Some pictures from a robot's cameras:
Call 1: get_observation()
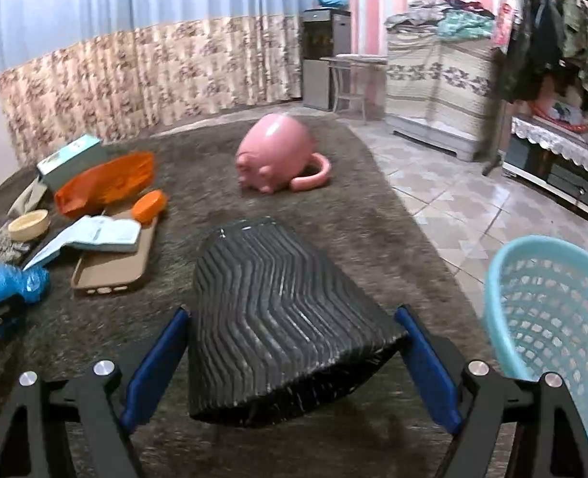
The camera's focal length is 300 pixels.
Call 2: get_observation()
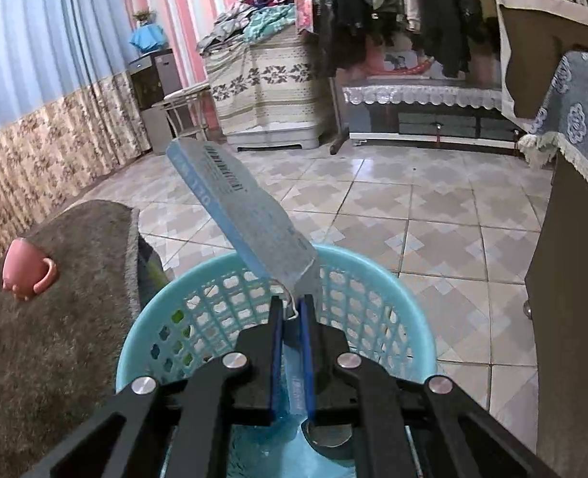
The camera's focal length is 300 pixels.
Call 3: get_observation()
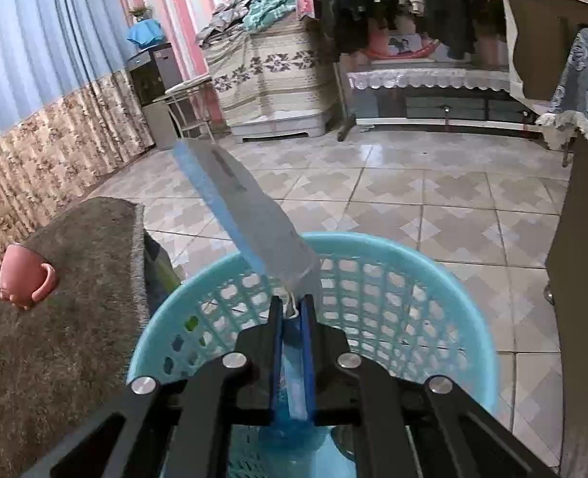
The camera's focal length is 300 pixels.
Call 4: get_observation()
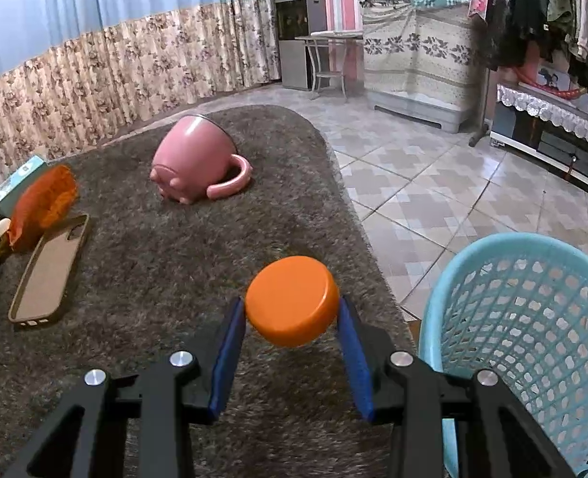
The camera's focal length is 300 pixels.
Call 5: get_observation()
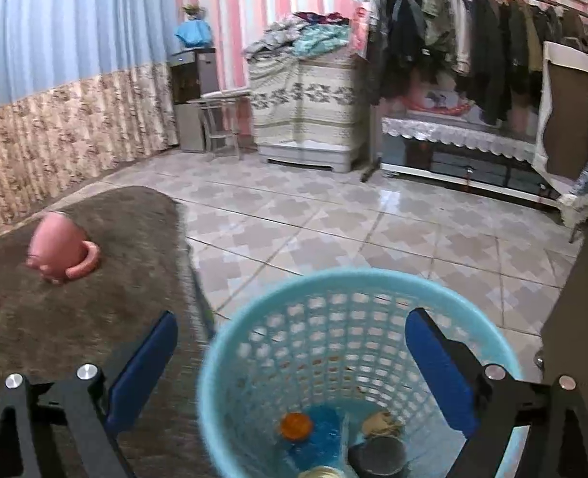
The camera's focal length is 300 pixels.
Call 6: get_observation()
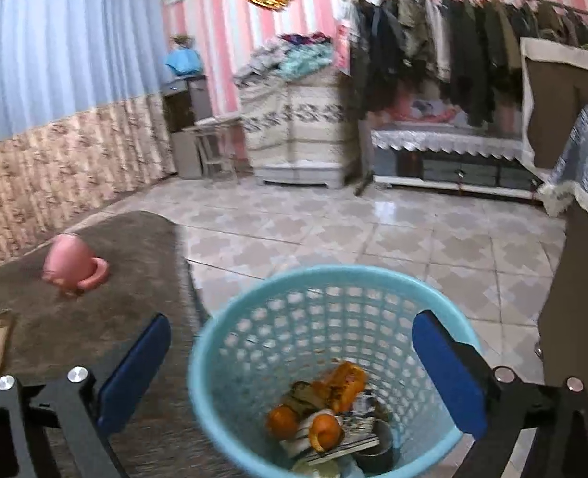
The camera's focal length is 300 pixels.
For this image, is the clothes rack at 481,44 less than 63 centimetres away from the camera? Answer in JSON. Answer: {"estimate": false}
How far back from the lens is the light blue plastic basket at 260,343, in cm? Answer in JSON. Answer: {"estimate_cm": 32.9}
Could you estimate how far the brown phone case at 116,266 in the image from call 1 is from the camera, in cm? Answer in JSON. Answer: {"estimate_cm": 23.1}
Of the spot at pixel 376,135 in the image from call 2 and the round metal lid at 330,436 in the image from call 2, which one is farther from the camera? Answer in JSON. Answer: {"estimate": "spot at pixel 376,135 in the image from call 2"}
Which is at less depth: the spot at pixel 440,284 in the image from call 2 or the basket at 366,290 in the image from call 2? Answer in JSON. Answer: {"estimate": "basket at 366,290 in the image from call 2"}
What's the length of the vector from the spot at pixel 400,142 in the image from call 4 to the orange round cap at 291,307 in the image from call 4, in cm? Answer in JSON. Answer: {"estimate_cm": 165.2}
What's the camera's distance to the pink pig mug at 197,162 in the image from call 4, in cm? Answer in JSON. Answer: {"estimate_cm": 26.3}
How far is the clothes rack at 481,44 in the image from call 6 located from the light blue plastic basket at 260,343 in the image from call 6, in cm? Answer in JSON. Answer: {"estimate_cm": 178.4}
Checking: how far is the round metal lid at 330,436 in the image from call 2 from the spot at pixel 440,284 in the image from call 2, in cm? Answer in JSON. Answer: {"estimate_cm": 70.8}
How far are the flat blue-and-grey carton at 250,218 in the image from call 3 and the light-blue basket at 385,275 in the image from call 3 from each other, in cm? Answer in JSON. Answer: {"estimate_cm": 16.6}
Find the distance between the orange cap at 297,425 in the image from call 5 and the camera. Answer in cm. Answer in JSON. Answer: {"estimate_cm": 32.5}
